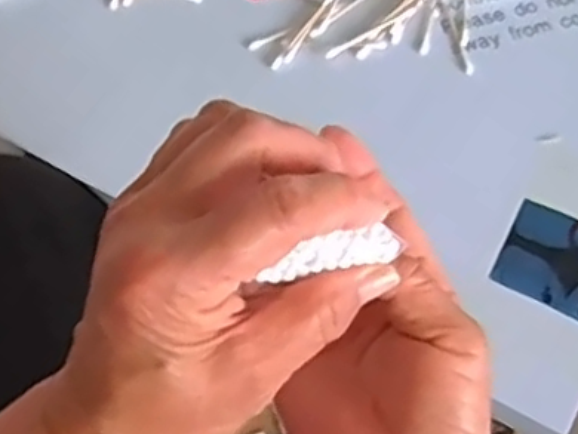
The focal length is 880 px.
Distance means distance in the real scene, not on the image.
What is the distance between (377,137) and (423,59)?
0.219 feet

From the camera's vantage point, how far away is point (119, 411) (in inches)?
10.34

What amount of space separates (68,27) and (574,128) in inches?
13.77

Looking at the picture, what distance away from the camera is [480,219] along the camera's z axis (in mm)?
540

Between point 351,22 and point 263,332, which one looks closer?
point 263,332

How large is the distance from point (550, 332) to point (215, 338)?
11.87 inches

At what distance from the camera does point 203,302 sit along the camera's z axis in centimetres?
24.9

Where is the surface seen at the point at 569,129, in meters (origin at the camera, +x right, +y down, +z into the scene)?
(0.181, -0.056, 0.559)

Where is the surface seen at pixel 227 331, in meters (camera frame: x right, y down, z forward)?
(-0.018, 0.033, 0.263)

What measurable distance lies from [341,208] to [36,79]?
40.6 cm

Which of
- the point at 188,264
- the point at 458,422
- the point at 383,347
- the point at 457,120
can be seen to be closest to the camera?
the point at 188,264

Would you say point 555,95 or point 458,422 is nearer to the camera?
point 458,422

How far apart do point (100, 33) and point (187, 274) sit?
0.409 metres

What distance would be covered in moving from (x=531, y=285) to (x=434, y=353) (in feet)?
0.762

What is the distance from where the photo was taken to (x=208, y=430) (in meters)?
0.268

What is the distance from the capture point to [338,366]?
0.333 metres

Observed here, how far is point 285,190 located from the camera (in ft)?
0.814

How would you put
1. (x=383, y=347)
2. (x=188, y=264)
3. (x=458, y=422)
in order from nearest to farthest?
(x=188, y=264)
(x=458, y=422)
(x=383, y=347)

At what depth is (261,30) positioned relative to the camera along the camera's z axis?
1.988 feet

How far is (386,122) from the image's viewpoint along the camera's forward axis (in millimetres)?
571

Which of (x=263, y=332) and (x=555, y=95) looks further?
(x=555, y=95)

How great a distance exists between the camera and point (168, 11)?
2.019ft

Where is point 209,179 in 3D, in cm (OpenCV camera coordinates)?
(-2.3, -1.1, 26.1)
